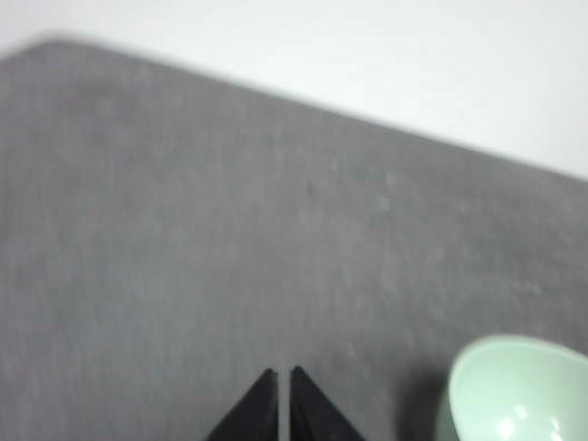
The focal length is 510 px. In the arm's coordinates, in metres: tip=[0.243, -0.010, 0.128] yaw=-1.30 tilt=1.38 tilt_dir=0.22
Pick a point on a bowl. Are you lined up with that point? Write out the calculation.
Bowl: at (536, 428)
Where the gripper would land if lowered straight down: below the image
Gap right in the image ~ 0.166 m
Gap up in the image ~ 0.100 m
Image right, in the arm's axes = (cos(yaw), sin(yaw)) = (cos(-1.30), sin(-1.30)) = (0.267, -0.964)
Image up, in the arm's axes = (-sin(yaw), cos(yaw)) = (0.964, 0.267)
Move = gap right * image right + gap up * image up = 0.166 * (0.267, -0.964) + 0.100 * (0.964, 0.267) = (0.141, -0.133) m
Target = tip + move = (0.243, -0.010) + (0.141, -0.133) = (0.384, -0.143) m
Length of the move = sqrt(0.141**2 + (-0.133)**2) = 0.194 m
Lined up (within 0.02 m)? 0.194 >= 0.02, so no
